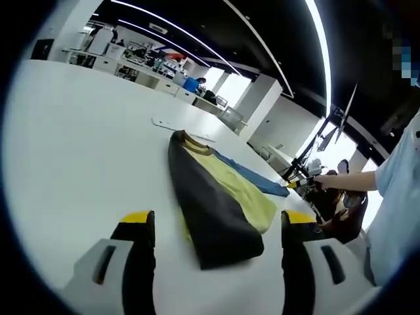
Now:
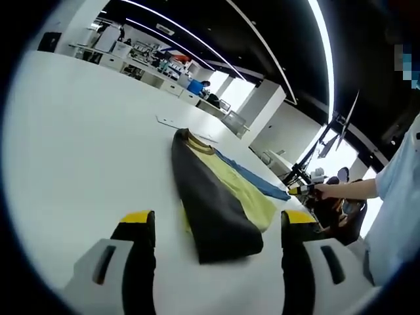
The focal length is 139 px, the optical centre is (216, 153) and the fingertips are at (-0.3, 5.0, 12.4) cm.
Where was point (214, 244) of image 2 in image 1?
[213, 248]
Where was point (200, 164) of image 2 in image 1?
[198, 167]
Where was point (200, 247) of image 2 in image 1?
[200, 252]
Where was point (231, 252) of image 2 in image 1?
[232, 256]
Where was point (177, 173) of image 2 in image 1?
[174, 176]
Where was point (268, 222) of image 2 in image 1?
[268, 223]
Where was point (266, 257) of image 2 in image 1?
[266, 258]
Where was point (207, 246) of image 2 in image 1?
[207, 250]
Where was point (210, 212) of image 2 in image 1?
[209, 216]
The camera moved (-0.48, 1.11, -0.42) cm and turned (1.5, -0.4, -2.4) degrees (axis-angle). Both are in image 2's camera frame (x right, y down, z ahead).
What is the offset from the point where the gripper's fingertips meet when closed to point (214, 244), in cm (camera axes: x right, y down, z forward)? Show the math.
In image 1: (213, 248)
Lens distortion: too large to triangulate
Depth ~ 14.9 cm
Right of the camera ~ -0.3 cm
Down from the camera ~ 11.5 cm
From the fingertips = (right, down, depth) - fingertips = (-0.3, 11.5, 14.9) - (-0.3, 5.0, 12.4) = (0.0, 6.5, 2.5) cm
Between the fingers? no
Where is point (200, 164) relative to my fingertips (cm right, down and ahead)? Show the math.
In image 1: (198, 167)
Lens distortion: small
Corrected for the turn = (198, 167) rotated by (-1.5, 0.4, 2.4) degrees = (198, 170)
Parallax in y = 170 - 164 = 6 px, too small to triangulate
Depth ~ 29.1 cm
Right of the camera = (x - centre x) * depth / focal length = (200 - 216) * 29.1 / 139 = -3.3 cm
Down from the camera = (y - centre y) * depth / focal length = (164 - 153) * 29.1 / 139 = 2.3 cm
From the fingertips = (right, down, depth) - fingertips = (-3.3, 2.3, 29.1) - (-0.3, 5.0, 12.4) = (-3.0, -2.7, 16.7) cm
Between the fingers? no
